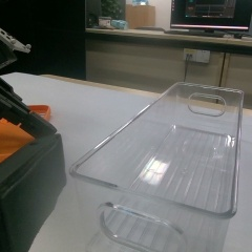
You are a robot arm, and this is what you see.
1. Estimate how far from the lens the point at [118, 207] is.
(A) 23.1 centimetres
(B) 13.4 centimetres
(B)
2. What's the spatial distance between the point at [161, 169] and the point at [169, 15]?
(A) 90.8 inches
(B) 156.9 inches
(A)
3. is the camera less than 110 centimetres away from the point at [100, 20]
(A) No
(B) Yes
(A)
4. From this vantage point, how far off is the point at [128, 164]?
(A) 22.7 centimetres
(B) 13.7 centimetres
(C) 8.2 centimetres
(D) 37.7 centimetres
(A)
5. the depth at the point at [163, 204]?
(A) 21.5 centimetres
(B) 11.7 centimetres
(B)
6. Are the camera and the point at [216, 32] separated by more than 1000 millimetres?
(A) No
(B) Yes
(B)
